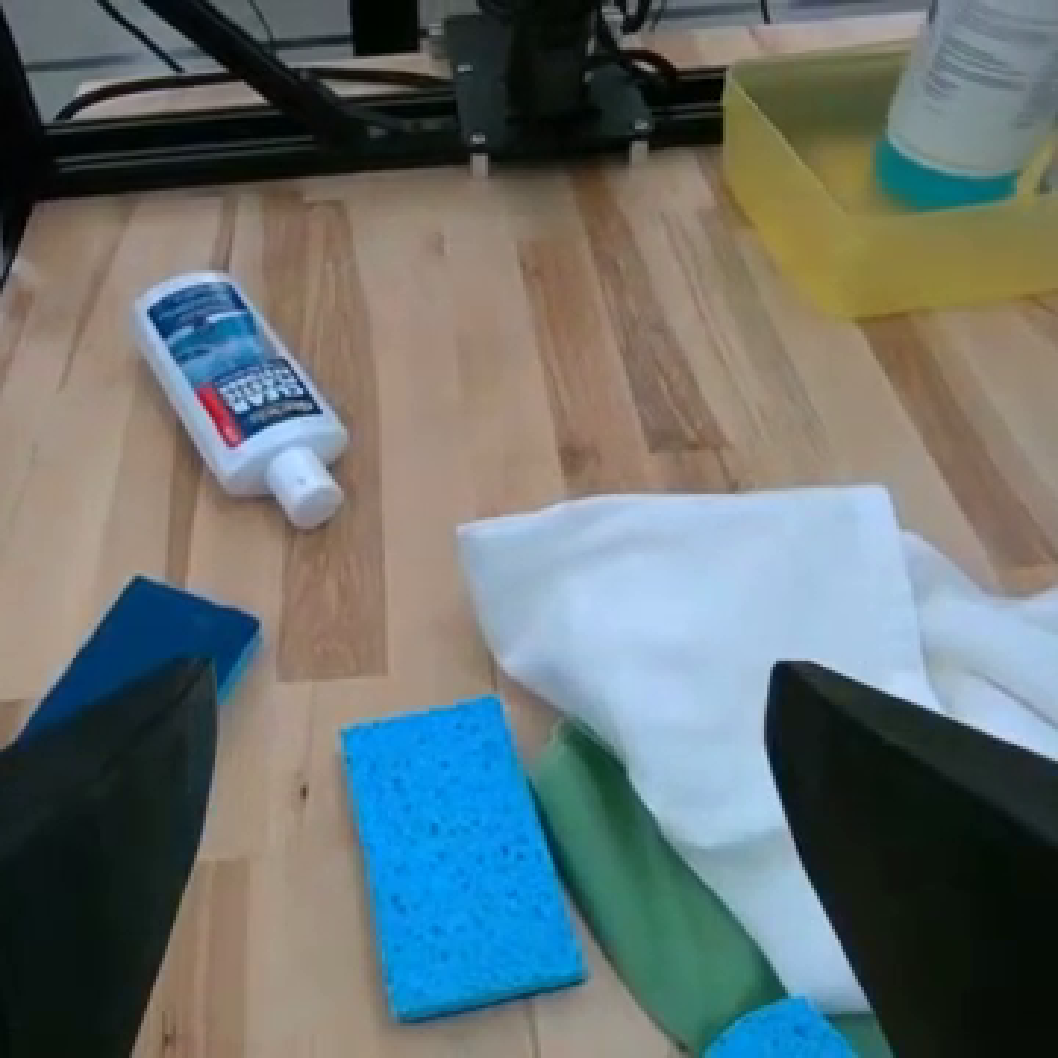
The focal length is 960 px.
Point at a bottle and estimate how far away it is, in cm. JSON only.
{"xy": [265, 427], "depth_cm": 44.9}
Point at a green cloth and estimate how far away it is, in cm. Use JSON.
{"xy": [677, 941], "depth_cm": 31.6}
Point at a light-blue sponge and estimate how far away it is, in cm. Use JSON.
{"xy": [474, 930], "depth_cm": 31.1}
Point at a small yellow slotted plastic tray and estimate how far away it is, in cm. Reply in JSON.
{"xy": [880, 260], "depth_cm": 49.3}
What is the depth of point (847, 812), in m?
0.090
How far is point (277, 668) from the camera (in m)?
0.400
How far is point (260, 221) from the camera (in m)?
0.628
